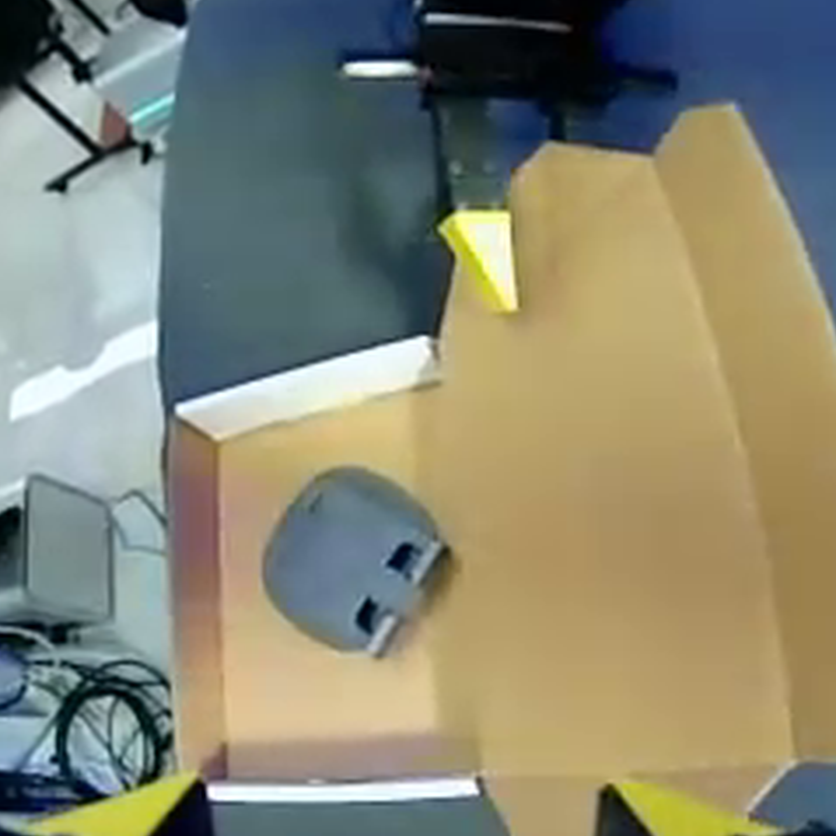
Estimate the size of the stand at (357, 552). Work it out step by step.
Actual size: about 8.3 cm
Opposite edges: (304, 633), (401, 488)
Apparent size = sqrt((401 - 304)^2 + (633 - 488)^2) = 174 px
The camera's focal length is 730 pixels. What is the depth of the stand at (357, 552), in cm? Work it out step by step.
Distance = focal length * actual size / apparent size = 730 * 8.3 / 174 = 34.8 cm
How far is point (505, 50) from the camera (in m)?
0.232
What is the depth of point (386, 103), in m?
0.441
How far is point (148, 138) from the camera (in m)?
1.647
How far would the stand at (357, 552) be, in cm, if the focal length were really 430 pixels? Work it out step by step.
Distance = focal length * actual size / apparent size = 430 * 8.3 / 174 = 20.5 cm
